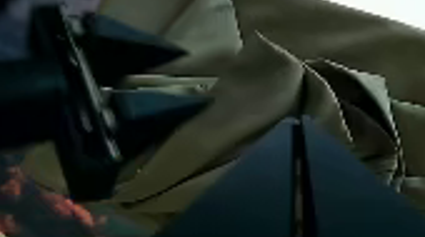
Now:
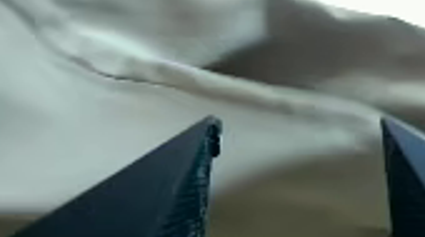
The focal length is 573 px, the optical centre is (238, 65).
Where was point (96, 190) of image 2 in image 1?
on the gripper
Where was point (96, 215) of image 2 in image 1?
on the gripper
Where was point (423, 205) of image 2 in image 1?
on the gripper
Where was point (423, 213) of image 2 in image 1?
on the gripper
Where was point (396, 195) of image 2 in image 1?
on the gripper
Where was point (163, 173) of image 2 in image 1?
on the gripper
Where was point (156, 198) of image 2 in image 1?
on the gripper
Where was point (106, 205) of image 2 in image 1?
on the gripper
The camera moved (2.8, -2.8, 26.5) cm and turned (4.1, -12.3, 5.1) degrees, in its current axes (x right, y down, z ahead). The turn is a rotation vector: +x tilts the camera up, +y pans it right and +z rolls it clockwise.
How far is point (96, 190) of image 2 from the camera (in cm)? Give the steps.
Match in image 1: it moves with the camera, so can't triangulate
Depth: about 11.7 cm
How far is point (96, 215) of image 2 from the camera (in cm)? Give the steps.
Match in image 1: it moves with the camera, so can't triangulate
Depth: about 10.6 cm
